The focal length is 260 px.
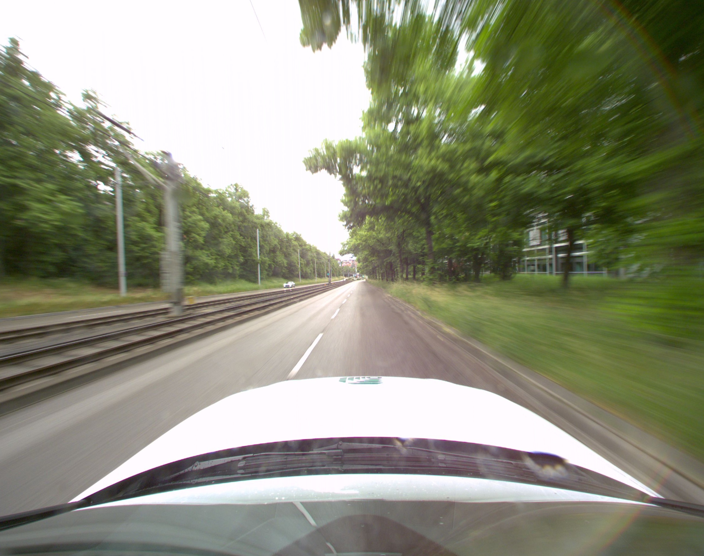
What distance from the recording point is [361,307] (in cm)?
1332

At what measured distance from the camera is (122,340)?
7.04 metres

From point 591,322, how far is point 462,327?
8.11 feet

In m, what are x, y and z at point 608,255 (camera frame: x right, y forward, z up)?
(17.83, 18.64, 1.43)

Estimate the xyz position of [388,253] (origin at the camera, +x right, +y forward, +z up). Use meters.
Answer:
(3.61, 30.13, 2.53)

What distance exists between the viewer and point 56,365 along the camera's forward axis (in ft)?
14.6

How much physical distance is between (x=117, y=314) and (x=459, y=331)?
55.6ft

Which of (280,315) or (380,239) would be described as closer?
(280,315)

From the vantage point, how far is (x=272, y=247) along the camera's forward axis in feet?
213

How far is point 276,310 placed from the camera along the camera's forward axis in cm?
1290

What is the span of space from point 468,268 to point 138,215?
3407 cm

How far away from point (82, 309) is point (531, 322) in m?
24.6

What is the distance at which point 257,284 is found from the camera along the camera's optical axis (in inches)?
1914

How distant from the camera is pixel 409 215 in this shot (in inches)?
541

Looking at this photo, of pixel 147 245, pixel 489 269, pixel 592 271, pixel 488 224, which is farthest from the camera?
pixel 592 271

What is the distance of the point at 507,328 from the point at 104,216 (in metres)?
29.2

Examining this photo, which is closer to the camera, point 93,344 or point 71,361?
point 71,361

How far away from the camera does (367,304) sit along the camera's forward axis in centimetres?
1489

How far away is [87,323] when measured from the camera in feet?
34.6

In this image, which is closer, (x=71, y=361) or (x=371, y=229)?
(x=71, y=361)

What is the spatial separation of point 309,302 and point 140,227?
56.8ft

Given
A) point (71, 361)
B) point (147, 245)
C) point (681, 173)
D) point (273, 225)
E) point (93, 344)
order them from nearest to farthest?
point (681, 173), point (71, 361), point (93, 344), point (147, 245), point (273, 225)

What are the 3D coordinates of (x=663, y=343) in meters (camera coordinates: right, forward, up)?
(3.59, 3.08, -0.77)
